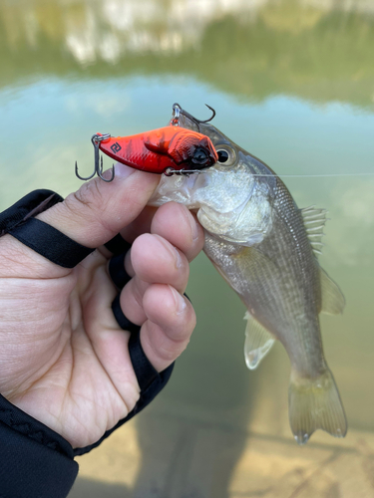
Please report the distance between the lens and the fishing lure. Answer in m.
Answer:
0.121 meters
Which is nearer to us in this shot, the fish or point 157,239?
Answer:
point 157,239
What depth would a depth sensor at the camera report for point 4,236? Answer in m.
Answer:
0.126 meters
What distance is point 243,216 from the camera at? Answer in m.
Answer:
0.158 meters
What's the distance to point 101,334 from the camera position? Answer in m.
Answer:
0.177 meters
Measure the straight-line distance from the fishing lure at pixel 156,151 to the fish at pixel 266,269. Answer in m.
Answer:
0.087 meters
